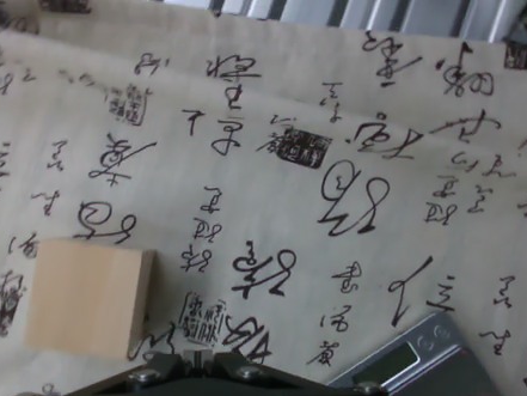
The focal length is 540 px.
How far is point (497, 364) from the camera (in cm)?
34.6
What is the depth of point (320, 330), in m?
0.350
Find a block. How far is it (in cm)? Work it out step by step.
Location: (91, 276)
Endpoints: (79, 353), (96, 245)
Size in the image = √((96 − 79)² + (353 − 245)²) = 109 px
True size ≈ 5.9 cm
Distance from the camera = focal length × true size / size in the image = 540 × 5.9 / 109 = 29.2 cm
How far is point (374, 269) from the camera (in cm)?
35.1
